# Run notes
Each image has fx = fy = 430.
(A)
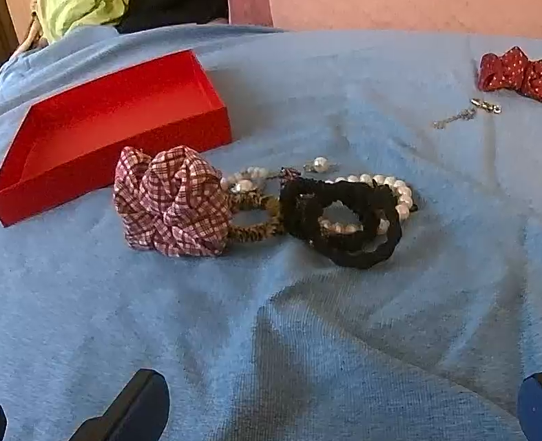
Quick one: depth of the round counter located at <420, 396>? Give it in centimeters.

Roughly 16.0 cm.

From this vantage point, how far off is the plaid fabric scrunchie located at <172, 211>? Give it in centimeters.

Somewhere near 22.7 cm.

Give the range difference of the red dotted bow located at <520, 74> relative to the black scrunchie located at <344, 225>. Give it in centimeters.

9.2 cm, approximately.

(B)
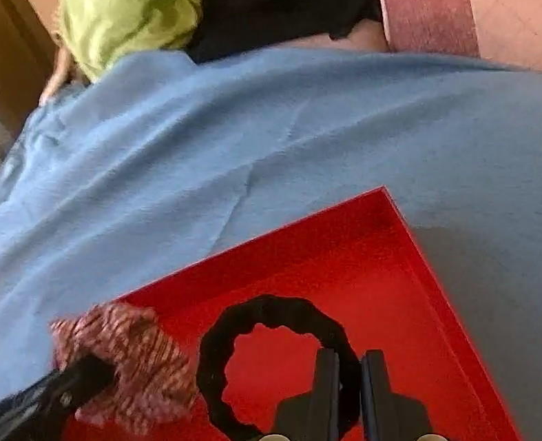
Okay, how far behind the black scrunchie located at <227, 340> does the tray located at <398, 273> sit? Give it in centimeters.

Roughly 8.1 cm.

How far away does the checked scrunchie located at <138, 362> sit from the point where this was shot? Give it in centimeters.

Roughly 19.2 cm.

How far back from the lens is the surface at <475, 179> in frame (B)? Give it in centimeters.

I'd say 25.9 cm.

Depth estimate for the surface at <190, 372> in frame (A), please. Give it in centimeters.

About 19.9 cm from the camera.

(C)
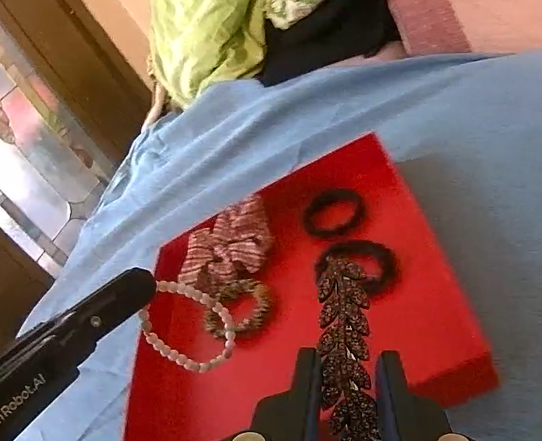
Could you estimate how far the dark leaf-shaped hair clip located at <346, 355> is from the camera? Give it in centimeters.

It's roughly 11.7 cm from the lens.

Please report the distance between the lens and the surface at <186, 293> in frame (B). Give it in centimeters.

The depth is 26.2 cm.

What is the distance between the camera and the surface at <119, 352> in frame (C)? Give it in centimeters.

The depth is 39.0 cm.

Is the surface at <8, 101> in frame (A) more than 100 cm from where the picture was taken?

Nope.

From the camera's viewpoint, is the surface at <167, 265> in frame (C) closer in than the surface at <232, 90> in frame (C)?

Yep.

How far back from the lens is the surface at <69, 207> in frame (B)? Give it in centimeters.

40.1 cm from the camera.

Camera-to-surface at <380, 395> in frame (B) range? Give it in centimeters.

I'd estimate 8.5 cm.

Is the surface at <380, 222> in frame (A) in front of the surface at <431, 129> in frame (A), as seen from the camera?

Yep.

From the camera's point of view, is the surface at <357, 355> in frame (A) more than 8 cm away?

Yep.

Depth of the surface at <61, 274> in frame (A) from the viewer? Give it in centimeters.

It's 27.9 cm away.

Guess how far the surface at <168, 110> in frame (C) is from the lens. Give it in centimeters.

That's 90.2 cm.

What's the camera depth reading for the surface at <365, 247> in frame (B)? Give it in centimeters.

Its depth is about 25.3 cm.

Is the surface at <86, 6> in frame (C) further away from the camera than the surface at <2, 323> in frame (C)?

Yep.

